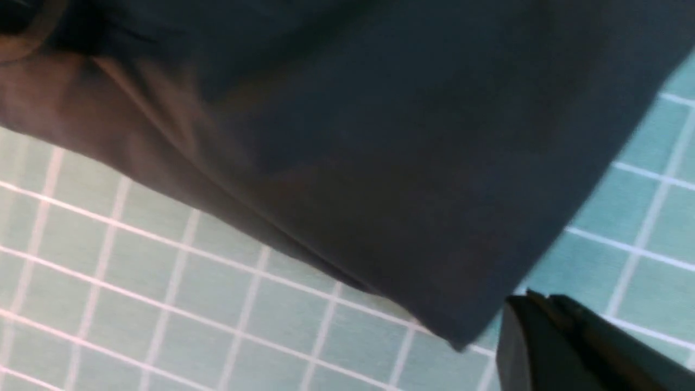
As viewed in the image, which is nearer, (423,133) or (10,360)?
(423,133)

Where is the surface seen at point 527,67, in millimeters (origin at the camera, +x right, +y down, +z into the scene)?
(86, -69, 249)

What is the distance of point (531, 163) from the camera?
249 millimetres

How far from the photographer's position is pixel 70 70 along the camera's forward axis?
282 millimetres

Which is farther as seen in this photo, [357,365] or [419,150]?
[357,365]

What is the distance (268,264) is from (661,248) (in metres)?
0.220

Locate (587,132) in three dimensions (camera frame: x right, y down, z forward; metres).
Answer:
(0.114, -0.036, 0.245)

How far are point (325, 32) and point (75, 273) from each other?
224 millimetres

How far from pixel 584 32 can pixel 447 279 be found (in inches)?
5.55

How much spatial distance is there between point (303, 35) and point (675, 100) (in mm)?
198

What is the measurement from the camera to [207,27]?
281mm

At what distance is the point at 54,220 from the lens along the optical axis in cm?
32.3

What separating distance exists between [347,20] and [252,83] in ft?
0.201

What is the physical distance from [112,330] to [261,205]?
0.457ft

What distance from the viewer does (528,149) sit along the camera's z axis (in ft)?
0.816

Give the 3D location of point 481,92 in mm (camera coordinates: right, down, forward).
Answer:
(64, -57, 253)

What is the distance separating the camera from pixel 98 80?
28.1 centimetres

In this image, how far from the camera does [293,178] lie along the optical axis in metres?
0.272

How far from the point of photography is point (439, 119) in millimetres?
257

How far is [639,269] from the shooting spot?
267 mm
